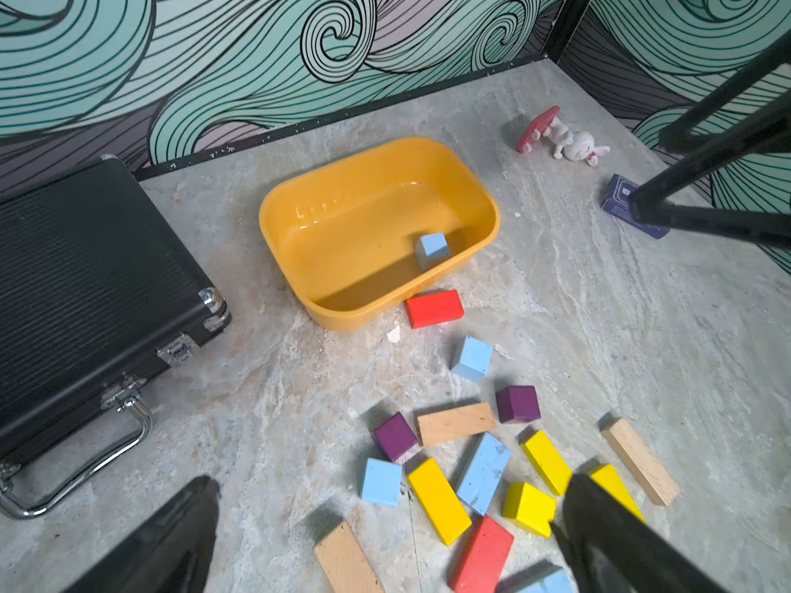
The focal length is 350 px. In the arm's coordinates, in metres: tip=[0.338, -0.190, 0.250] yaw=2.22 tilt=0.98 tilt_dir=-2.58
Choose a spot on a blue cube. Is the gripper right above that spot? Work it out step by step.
Blue cube: pixel (471, 365)
Where the gripper would land: (355, 493)
Gap right in the picture ≈ 0.108 m
Gap up in the picture ≈ 0.103 m
Picture right, in the arm's axes = (cos(yaw), sin(yaw)) = (cos(2.22), sin(2.22)) = (-0.605, 0.797)
Picture up, in the arm's axes = (-sin(yaw), cos(yaw)) = (-0.797, -0.605)
Move = gap right * picture right + gap up * picture up = 0.108 * (-0.605, 0.797) + 0.103 * (-0.797, -0.605) = (-0.147, 0.024) m
Goal = tip + move = (0.338, -0.190) + (-0.147, 0.024) = (0.191, -0.166) m
Distance to move = sqrt((-0.147)^2 + 0.024^2) = 0.149 m
Lined up (within 0.02 m)? 0.149 >= 0.02, so no
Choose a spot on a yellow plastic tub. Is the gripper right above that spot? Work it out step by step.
Yellow plastic tub: pixel (343, 221)
Where the gripper would land: (355, 493)
Gap right in the picture ≈ -0.028 m
Gap up in the picture ≈ 0.277 m
Picture right, in the arm's axes = (cos(yaw), sin(yaw)) = (cos(2.22), sin(2.22)) = (-0.605, 0.797)
Picture up, in the arm's axes = (-sin(yaw), cos(yaw)) = (-0.797, -0.605)
Move = gap right * picture right + gap up * picture up = -0.028 * (-0.605, 0.797) + 0.277 * (-0.797, -0.605) = (-0.204, -0.190) m
Goal = tip + move = (0.338, -0.190) + (-0.204, -0.190) = (0.134, -0.380) m
Distance to move = sqrt((-0.204)^2 + (-0.190)^2) = 0.279 m
Lined up (within 0.02 m)? 0.279 >= 0.02, so no
